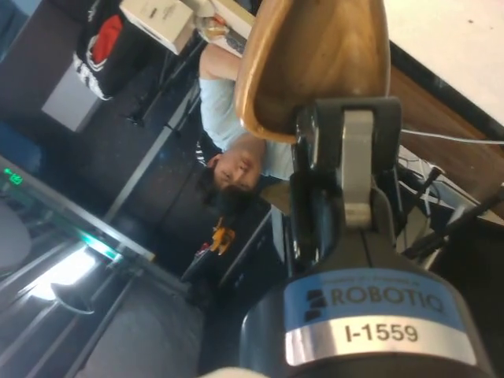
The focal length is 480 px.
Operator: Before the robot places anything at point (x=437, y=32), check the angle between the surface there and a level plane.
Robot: 0°
